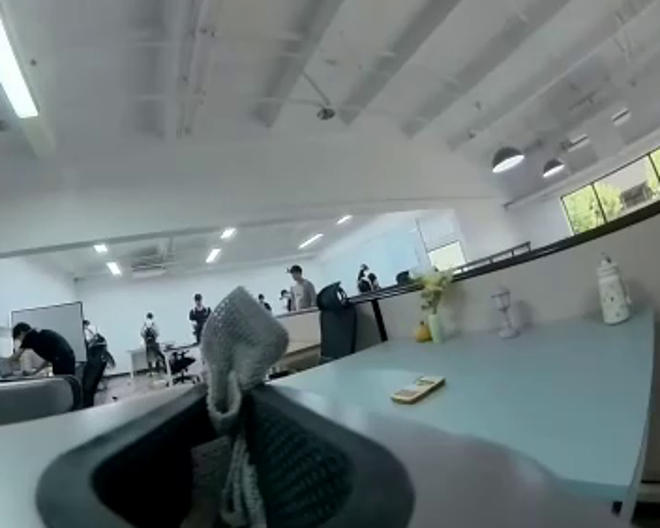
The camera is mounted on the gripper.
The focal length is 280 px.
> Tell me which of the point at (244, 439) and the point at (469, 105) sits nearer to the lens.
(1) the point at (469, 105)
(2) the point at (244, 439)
(2)
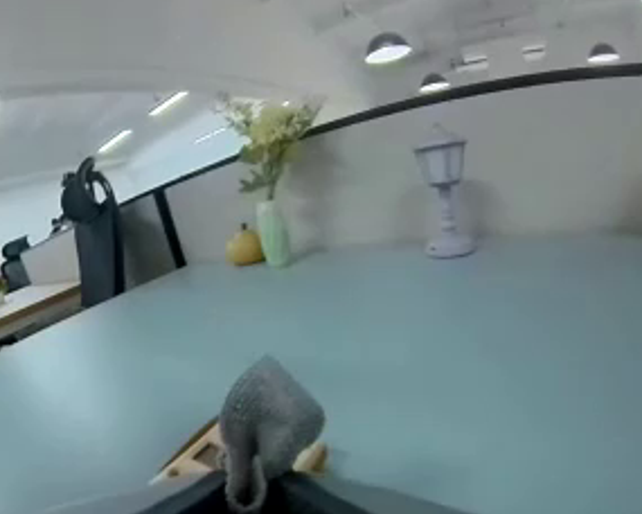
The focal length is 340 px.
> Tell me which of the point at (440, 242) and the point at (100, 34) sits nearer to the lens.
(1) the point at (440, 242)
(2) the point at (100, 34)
(1)
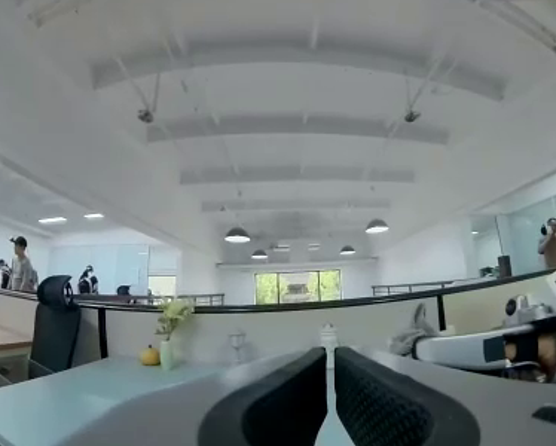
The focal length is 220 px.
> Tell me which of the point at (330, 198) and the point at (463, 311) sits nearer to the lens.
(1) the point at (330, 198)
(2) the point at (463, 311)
(2)
